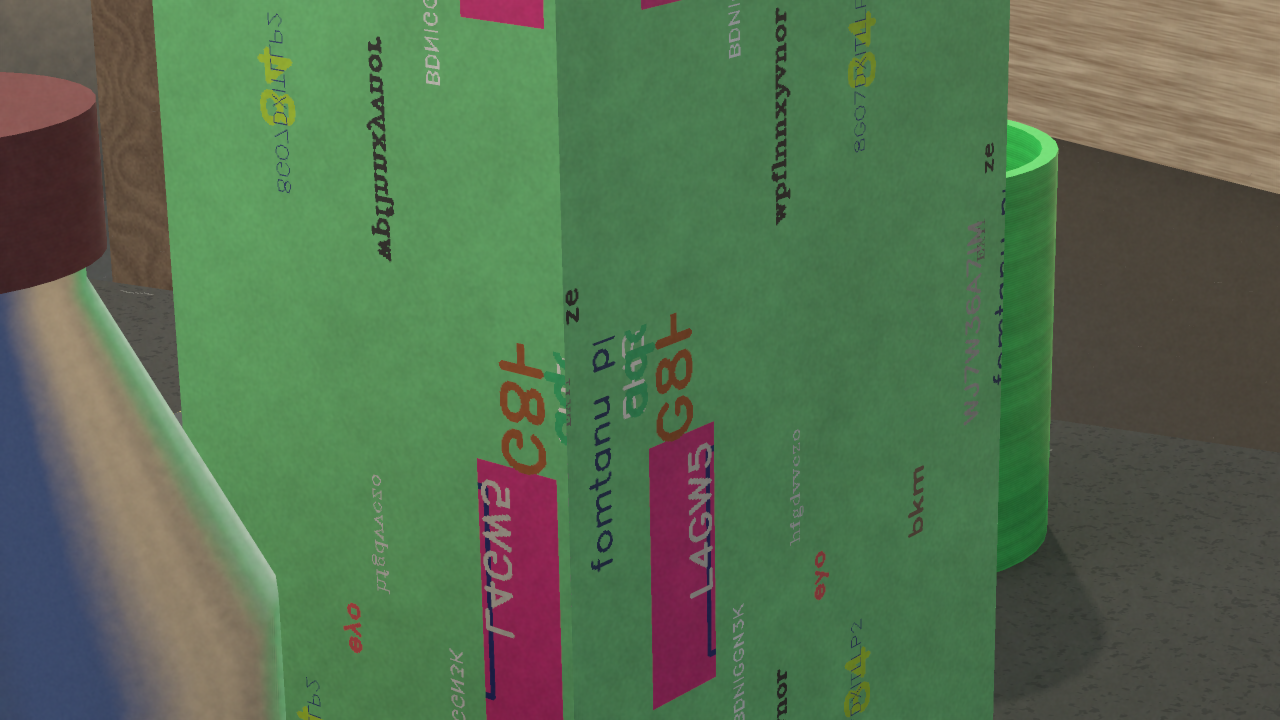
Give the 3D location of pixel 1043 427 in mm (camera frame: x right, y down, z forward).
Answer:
(78, 13, 538)

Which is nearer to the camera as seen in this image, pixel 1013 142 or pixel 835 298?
pixel 835 298

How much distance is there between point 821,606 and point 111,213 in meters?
1.936

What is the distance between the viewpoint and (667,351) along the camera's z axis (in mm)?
327

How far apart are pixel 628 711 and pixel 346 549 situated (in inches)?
1.61

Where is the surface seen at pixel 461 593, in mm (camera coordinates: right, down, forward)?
(-21, 28, 334)

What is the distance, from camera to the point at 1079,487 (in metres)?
0.576

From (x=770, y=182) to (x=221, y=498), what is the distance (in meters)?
0.106

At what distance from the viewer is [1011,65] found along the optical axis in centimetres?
372.2

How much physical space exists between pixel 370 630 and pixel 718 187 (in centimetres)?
7.1

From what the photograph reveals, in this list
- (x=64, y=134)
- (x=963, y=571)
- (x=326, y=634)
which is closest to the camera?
(x=64, y=134)

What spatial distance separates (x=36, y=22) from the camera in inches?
131.45

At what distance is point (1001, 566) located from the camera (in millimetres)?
533

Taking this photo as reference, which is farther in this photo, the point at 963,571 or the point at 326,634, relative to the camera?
the point at 963,571

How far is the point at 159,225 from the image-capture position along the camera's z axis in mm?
2221

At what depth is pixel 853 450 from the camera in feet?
1.189

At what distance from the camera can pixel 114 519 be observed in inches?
9.25

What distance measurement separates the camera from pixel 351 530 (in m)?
0.344

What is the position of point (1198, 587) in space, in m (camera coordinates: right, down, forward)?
(0.105, 0.043, 0.524)

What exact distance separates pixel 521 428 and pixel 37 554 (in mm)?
97

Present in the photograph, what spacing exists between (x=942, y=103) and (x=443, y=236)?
78 mm

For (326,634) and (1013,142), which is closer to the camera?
(326,634)

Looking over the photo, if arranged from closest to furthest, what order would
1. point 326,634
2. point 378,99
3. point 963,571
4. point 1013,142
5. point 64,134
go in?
point 64,134 < point 378,99 < point 326,634 < point 963,571 < point 1013,142
